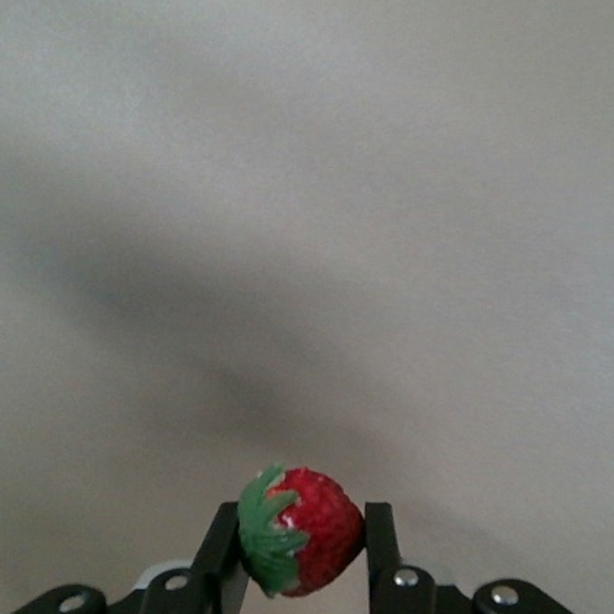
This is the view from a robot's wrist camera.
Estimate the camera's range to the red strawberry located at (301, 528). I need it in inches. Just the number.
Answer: 5.4
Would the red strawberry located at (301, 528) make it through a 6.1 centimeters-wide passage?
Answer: yep
